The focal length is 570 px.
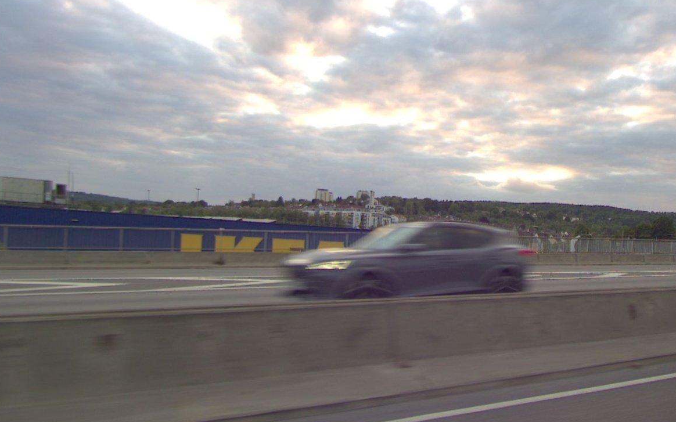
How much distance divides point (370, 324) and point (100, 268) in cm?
1736

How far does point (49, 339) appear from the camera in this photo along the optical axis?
15.8 ft

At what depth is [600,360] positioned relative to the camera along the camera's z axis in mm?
6330

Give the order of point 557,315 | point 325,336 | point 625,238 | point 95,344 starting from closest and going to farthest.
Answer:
point 95,344, point 325,336, point 557,315, point 625,238

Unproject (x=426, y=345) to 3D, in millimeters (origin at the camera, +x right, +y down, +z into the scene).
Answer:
(959, 1403, 6061)

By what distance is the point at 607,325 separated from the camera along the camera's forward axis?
7188mm

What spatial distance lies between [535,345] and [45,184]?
64.7m

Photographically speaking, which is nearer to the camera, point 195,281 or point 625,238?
point 195,281

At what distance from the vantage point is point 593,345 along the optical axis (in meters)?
6.92

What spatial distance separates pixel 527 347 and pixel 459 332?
103cm

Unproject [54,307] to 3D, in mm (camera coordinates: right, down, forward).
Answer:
(-4916, 1657, 10850)

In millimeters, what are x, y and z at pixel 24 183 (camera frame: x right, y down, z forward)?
(-30604, -2432, 62382)

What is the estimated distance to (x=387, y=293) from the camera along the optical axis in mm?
9692

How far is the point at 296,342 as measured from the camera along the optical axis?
5575 mm

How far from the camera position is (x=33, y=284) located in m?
15.7

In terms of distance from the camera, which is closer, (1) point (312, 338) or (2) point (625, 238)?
(1) point (312, 338)

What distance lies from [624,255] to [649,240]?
8461 mm

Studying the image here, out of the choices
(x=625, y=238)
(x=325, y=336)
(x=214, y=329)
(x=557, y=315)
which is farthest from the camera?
(x=625, y=238)

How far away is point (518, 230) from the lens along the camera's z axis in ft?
33.2

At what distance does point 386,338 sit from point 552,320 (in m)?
2.42

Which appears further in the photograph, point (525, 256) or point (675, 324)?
point (525, 256)

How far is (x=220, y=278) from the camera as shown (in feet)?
59.0

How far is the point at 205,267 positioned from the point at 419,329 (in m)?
16.9
